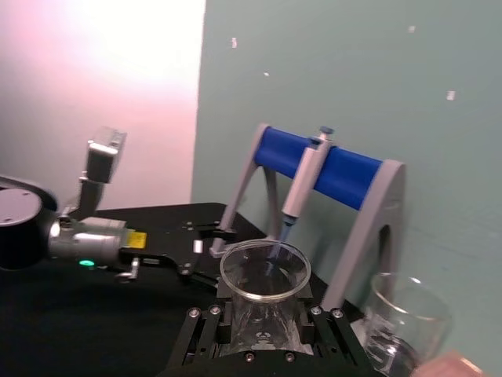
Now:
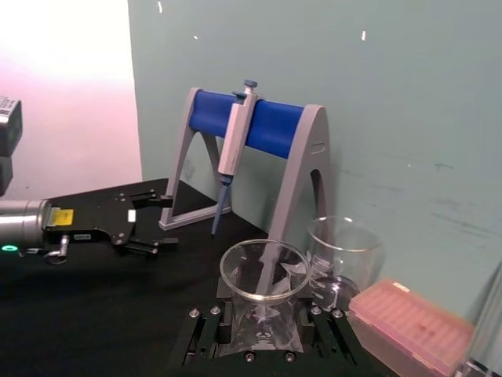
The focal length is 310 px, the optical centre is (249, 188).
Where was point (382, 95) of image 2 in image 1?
[466, 157]
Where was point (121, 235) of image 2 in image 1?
[187, 265]
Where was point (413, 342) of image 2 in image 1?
out of view
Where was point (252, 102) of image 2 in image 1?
[327, 148]
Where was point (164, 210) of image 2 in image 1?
[217, 238]
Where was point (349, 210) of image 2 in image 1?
[413, 268]
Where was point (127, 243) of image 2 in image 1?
[192, 275]
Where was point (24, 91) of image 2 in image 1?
[101, 107]
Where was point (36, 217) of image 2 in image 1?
[115, 237]
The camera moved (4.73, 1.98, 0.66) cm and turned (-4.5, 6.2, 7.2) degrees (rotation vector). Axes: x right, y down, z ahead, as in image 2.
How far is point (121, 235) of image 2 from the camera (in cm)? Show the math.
Match in image 1: (187, 265)
Lens distortion: small
With the camera's turn undone = (187, 265) rotated by (4.5, -6.2, -7.2) degrees = (162, 251)
Parallax in x = 162 - 121 = 41 px
Pixels from centre = 162 - 249 = -87 px
Depth = (focal length × move right - pixels from centre × move ahead) / parallax = (310 × 4.73 - (-87) × 0.66) / 41 = (1466.3 - (-57.42)) / 41 = 1523.72 / 41 = 37.2 cm
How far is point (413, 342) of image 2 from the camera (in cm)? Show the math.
Match in image 1: out of view, so can't triangulate
Depth ≈ 32.2 cm
